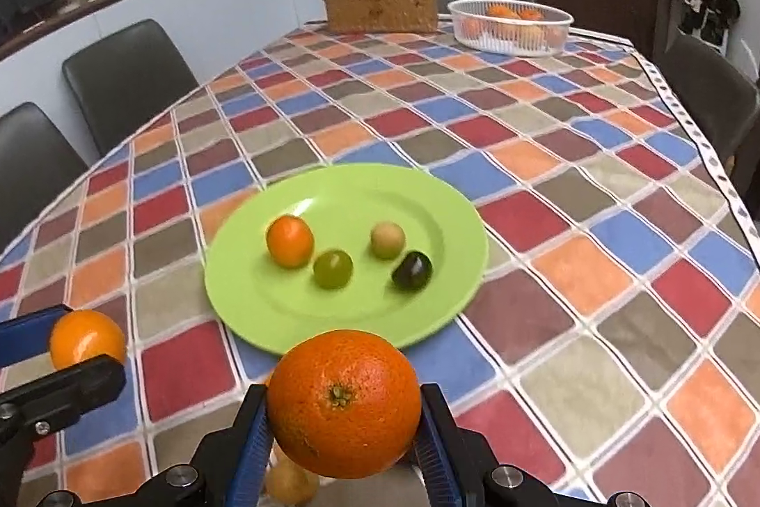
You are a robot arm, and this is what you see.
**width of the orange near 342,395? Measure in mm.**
39 mm

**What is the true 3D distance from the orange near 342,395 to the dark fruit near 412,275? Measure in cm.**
20.1 cm

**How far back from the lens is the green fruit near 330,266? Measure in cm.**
30.7 cm

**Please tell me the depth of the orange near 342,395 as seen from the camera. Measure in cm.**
9.9 cm

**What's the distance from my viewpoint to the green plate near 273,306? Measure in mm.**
307 mm

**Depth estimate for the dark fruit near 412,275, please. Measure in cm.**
29.2 cm

